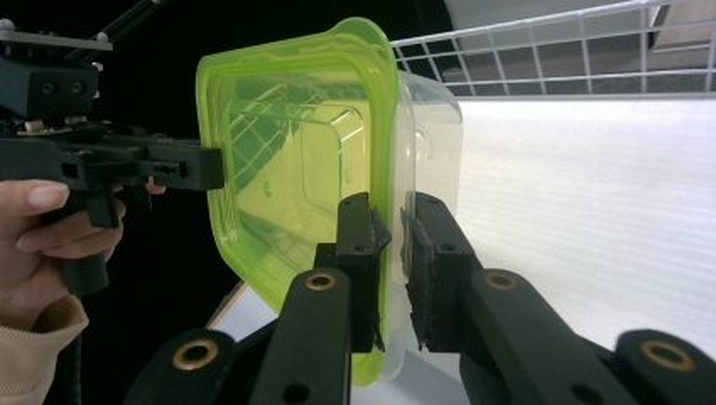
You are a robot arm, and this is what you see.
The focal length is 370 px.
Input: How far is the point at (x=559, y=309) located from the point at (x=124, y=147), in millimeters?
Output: approximately 358 mm
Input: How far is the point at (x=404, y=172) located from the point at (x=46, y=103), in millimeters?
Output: approximately 234 mm
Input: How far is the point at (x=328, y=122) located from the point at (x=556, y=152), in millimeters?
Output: approximately 316 mm
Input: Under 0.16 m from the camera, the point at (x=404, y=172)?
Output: yep
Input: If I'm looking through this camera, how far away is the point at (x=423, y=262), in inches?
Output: approximately 3.1 in
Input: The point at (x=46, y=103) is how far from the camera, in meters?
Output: approximately 0.214 m
